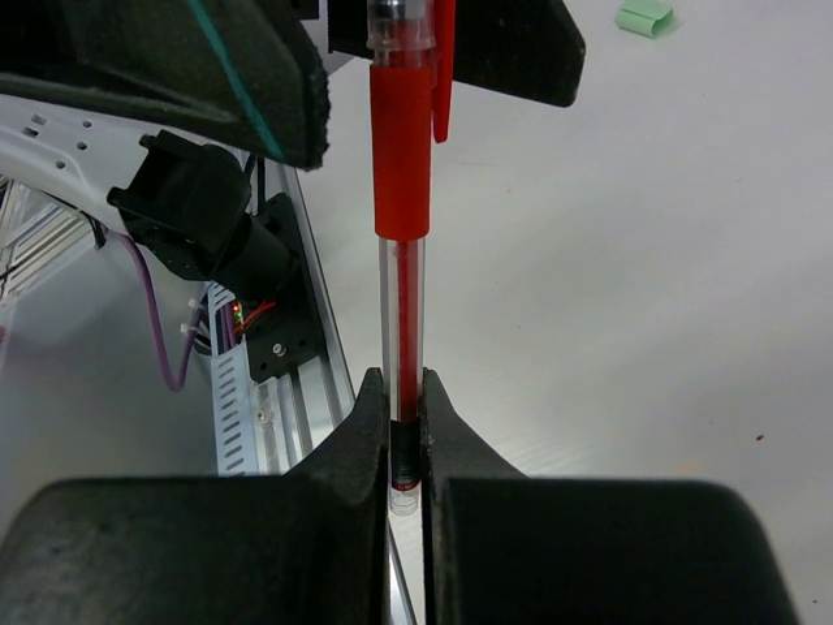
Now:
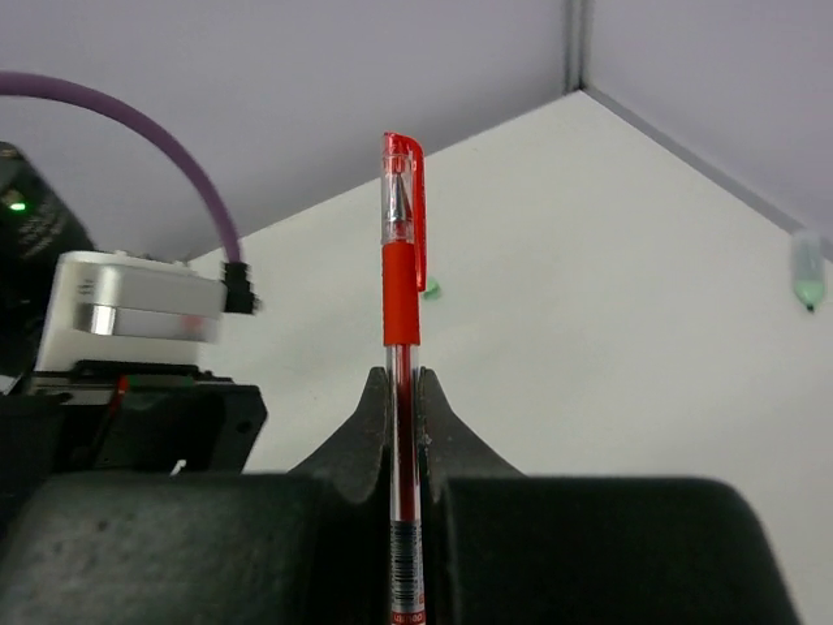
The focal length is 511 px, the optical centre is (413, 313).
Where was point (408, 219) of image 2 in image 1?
moved
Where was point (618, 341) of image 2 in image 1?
out of view
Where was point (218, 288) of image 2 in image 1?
moved
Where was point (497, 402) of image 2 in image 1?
[817, 139]
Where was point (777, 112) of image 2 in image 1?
out of view
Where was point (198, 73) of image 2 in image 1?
out of view
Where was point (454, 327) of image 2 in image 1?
[712, 58]
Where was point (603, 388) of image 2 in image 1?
out of view
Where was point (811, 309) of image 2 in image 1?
out of view
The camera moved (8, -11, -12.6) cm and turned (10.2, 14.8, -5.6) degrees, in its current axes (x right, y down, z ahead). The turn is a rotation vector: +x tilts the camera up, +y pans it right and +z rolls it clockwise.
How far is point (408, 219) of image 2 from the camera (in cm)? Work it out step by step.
Same point in image 1: it moved, so can't triangulate
Depth ≈ 14.2 cm
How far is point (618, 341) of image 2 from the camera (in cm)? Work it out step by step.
Same point in image 1: out of view, so can't triangulate
Depth ≈ 50.3 cm
